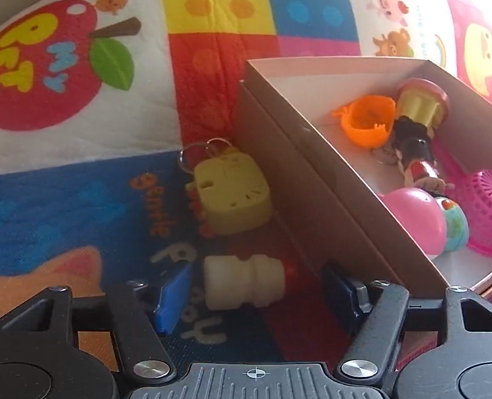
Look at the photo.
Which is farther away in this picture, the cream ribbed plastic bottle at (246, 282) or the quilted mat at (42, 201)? the quilted mat
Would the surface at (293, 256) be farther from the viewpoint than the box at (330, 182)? yes
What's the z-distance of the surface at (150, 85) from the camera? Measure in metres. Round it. 0.24m
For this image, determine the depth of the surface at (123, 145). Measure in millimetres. 231mm
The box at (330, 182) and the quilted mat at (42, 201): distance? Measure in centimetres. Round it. 17cm
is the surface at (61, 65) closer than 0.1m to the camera no
